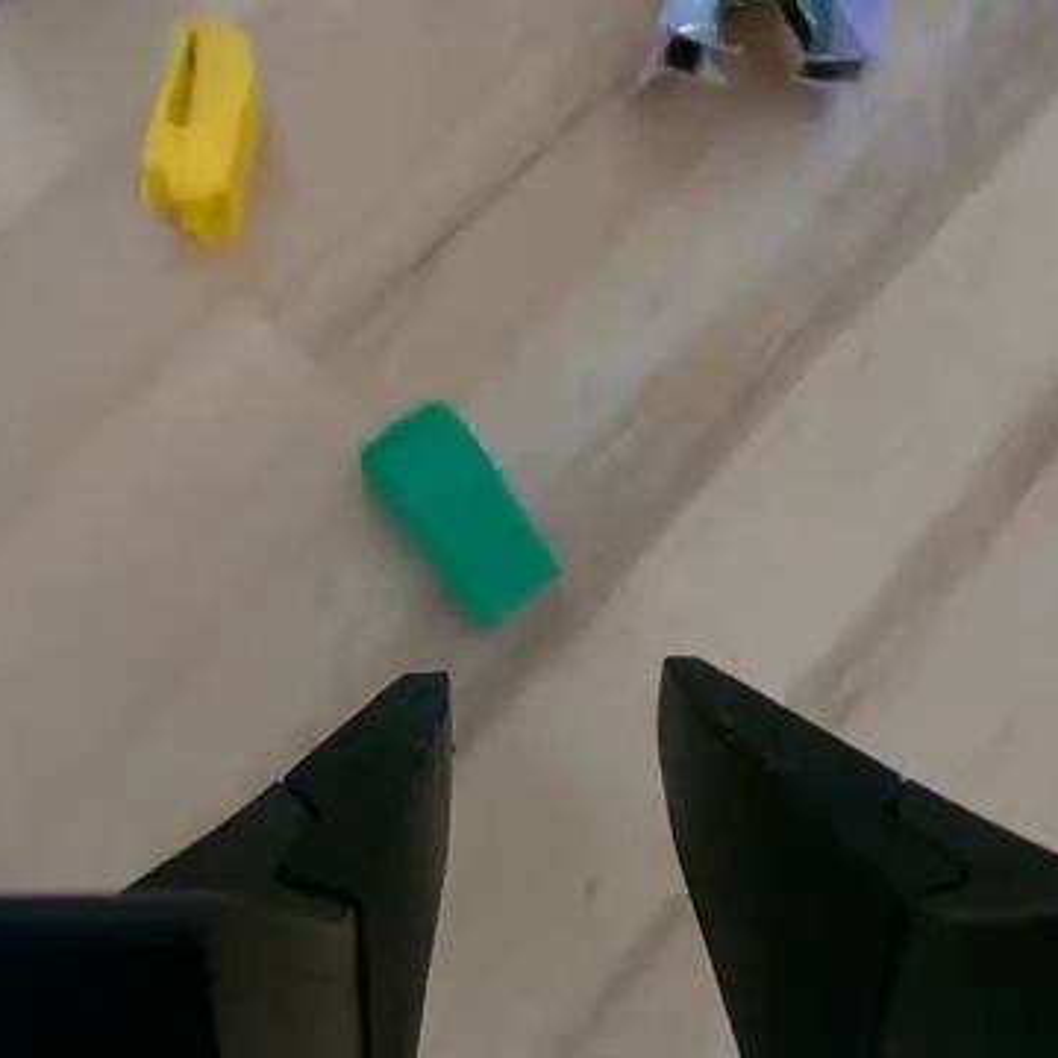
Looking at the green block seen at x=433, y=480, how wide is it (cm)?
~1.9 centimeters
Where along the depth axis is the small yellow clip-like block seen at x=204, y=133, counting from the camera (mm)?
~179 millimeters
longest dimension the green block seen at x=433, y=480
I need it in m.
~0.039 meters
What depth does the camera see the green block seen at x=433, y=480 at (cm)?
~16.1 centimeters
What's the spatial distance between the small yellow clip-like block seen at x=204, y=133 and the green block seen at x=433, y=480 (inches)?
~3.2 inches
